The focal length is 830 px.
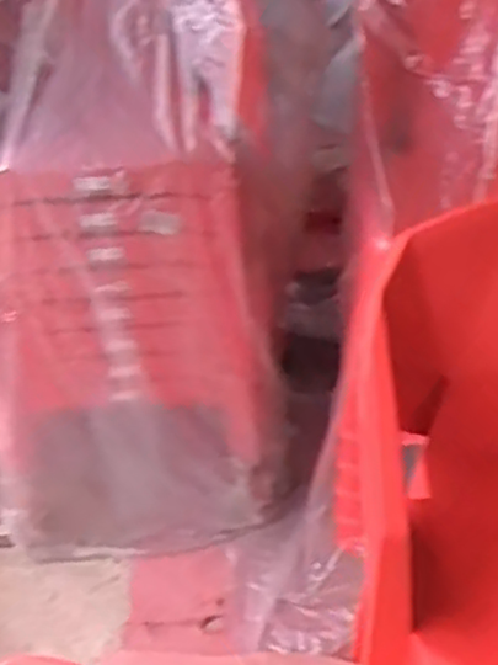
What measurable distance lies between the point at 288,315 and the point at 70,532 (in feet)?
2.293

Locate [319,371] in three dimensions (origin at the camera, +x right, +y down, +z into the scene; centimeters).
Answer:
(17.1, 9.4, 206.5)

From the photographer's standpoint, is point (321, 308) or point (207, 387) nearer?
point (207, 387)

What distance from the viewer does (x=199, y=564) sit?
67.75 inches

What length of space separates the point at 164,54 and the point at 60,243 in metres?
0.354

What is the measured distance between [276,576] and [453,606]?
66.9 cm

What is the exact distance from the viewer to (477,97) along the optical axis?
138.6cm

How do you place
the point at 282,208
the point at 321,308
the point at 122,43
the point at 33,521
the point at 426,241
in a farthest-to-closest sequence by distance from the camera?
the point at 321,308
the point at 33,521
the point at 282,208
the point at 122,43
the point at 426,241

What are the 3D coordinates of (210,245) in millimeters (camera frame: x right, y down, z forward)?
(-63, -143, 1361)

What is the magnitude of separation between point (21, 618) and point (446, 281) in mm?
1073

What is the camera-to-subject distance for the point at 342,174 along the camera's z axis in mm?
1684

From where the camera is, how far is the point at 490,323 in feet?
4.066

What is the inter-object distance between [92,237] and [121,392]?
371 millimetres

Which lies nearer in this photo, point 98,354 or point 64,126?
point 64,126

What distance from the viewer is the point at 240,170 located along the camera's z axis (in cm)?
134.8

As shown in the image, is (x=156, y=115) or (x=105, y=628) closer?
(x=156, y=115)

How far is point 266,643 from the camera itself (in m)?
1.628

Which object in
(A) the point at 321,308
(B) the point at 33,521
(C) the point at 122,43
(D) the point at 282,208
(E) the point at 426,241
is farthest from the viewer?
(A) the point at 321,308

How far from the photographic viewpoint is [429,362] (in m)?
1.267

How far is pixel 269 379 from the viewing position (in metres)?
1.601

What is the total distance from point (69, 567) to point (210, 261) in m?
0.761

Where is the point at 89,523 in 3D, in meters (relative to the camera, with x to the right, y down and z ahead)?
(-0.336, 0.402, 1.737)

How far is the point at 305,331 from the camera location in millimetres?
2010
